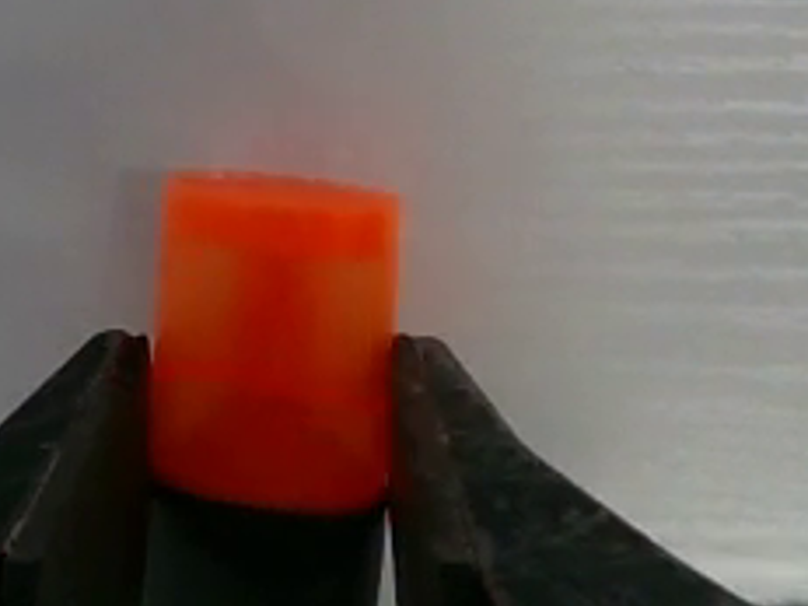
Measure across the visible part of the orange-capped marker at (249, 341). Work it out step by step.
True size ≈ 2.4 cm
Edge pixels: (157, 337), (388, 348)
Size in the image = √((388 - 157)² + (348 - 337)²) = 231 px
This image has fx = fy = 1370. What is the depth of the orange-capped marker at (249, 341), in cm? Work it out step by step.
Distance from the camera = focal length × true size / size in the image = 1370 × 2.4 / 231 = 14.2 cm
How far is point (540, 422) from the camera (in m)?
0.158
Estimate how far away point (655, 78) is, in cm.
14.9
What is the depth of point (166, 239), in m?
0.143
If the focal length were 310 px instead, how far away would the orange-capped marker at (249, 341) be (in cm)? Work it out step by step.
Distance from the camera = focal length × true size / size in the image = 310 × 2.4 / 231 = 3.2 cm
